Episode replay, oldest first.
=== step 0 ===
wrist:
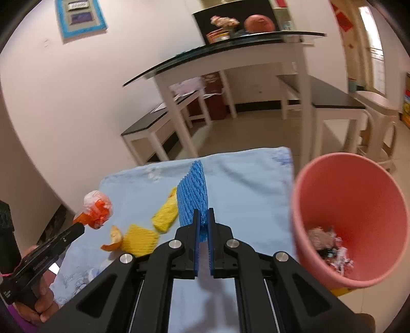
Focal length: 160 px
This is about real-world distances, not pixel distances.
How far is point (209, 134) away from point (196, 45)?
1.05 m.

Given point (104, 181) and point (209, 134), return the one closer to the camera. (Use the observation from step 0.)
Point (104, 181).

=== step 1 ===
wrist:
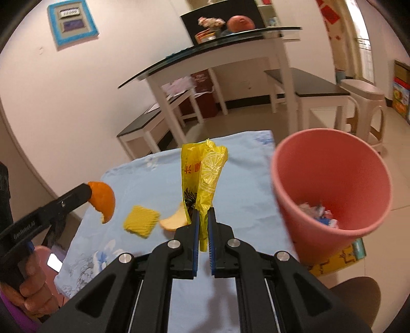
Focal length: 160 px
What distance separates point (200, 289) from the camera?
0.16 m.

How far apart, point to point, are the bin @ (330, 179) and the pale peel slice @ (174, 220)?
0.34 m.

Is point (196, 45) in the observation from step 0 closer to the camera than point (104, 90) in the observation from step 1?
Nope.

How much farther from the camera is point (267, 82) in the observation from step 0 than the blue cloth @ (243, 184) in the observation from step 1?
1.16 m.

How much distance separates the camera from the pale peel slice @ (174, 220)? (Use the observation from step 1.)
0.25 m.

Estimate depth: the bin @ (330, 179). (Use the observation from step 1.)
0.27 m.

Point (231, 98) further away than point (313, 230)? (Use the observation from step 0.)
Yep.

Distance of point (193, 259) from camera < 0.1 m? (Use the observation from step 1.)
Yep.

